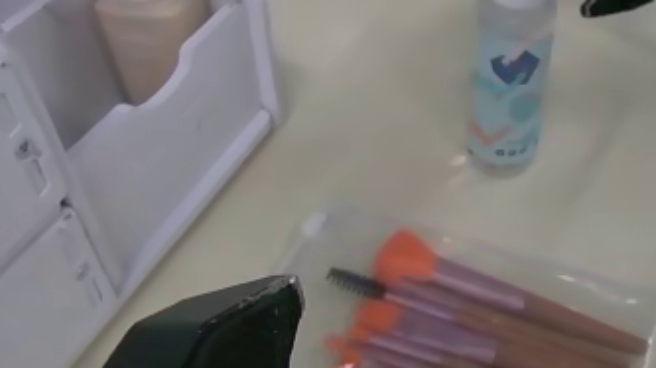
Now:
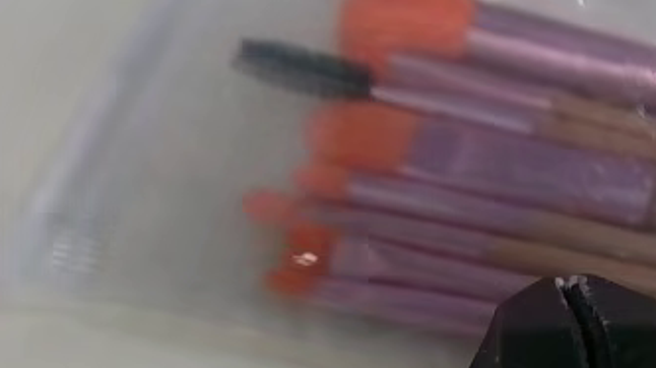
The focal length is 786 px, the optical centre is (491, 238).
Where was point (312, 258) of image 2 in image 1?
[350, 366]
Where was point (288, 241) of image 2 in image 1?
[341, 358]
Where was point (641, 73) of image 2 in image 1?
[504, 298]
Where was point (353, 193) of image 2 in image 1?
[371, 341]
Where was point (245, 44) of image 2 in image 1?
[332, 269]
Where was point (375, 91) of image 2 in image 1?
[386, 295]
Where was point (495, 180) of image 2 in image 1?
[431, 340]
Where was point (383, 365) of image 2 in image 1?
out of view
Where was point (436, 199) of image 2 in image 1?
[405, 346]
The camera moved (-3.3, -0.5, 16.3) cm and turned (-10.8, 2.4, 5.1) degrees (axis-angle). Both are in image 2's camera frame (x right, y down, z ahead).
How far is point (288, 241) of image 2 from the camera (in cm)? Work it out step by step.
Same point in image 1: (341, 358)
Lens distortion: small
With the camera's turn undone = (341, 358) rotated by (10.8, -2.4, -5.1) degrees = (313, 224)
Parallax in x = 313 − 288 = 25 px
Pixels from centre = 313 − 491 = -178 px
Depth = (focal length × move right − pixels from centre × move ahead) / parallax = (786 × (-3.3) − (-178) × 16.3) / 25 = (-2593.8 − (-2901.4)) / 25 = 307.6 / 25 = 12.3 cm
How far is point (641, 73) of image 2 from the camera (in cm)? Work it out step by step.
Same point in image 1: (504, 298)
Lens distortion: small
With the camera's turn undone = (504, 298) rotated by (10.8, -2.4, -5.1) degrees = (470, 150)
Parallax in x = 470 − 641 = -171 px
Pixels from centre = 470 − 491 = -21 px
Depth = (focal length × move right − pixels from centre × move ahead) / parallax = (786 × (-3.3) − (-21) × 16.3) / (-171) = (-2593.8 − (-342.3)) / (-171) = -2251.5 / (-171) = 13.2 cm
